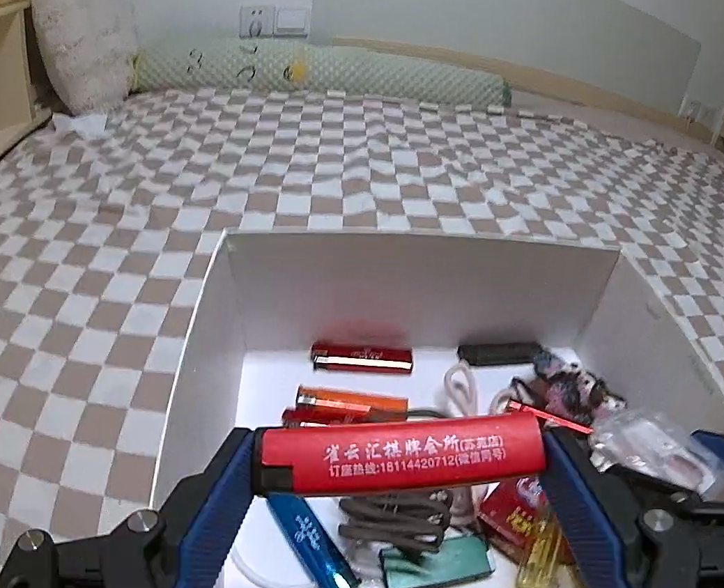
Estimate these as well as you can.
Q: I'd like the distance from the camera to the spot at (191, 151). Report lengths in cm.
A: 61.2 cm
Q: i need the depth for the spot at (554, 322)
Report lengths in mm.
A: 346 mm
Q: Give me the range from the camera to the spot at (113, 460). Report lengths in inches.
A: 9.9 in
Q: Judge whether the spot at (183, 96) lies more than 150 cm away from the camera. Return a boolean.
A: false
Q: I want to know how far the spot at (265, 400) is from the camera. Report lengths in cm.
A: 30.9 cm
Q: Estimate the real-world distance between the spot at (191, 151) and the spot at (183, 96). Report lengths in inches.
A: 11.2 in
